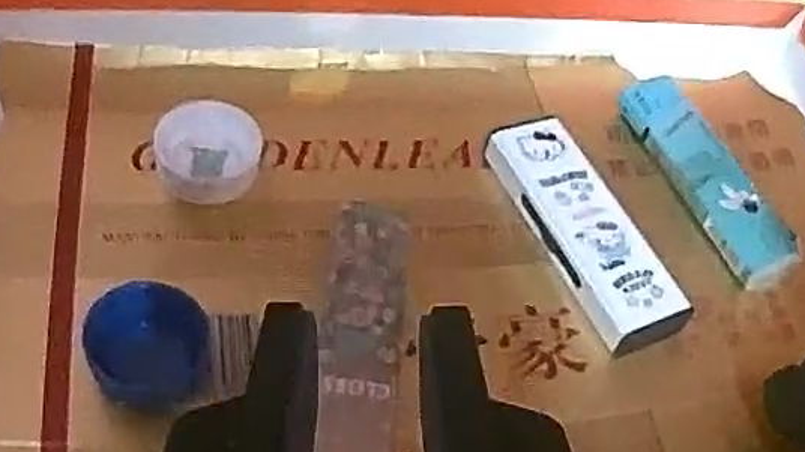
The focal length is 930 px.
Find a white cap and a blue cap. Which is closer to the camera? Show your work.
White cap: pixel (208, 150), depth ≈ 25.6 cm
Blue cap: pixel (147, 341), depth ≈ 20.8 cm
Depths: 20.8 < 25.6
Closer: blue cap
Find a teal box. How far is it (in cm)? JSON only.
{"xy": [711, 179], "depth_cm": 27.7}
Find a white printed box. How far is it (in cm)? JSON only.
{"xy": [587, 213], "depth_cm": 25.8}
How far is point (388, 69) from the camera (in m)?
0.307
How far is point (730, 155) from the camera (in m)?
0.285
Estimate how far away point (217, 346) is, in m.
0.222
